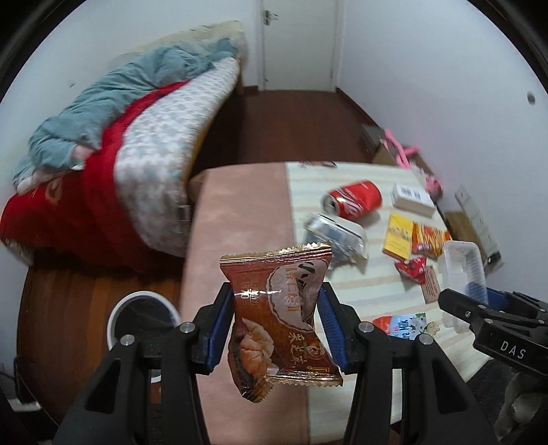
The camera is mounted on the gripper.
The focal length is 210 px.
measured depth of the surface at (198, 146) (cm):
56.2
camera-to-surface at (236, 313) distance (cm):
10.2
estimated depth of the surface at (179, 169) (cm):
47.2
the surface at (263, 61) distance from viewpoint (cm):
164.1
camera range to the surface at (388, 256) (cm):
34.4
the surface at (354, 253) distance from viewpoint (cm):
34.9
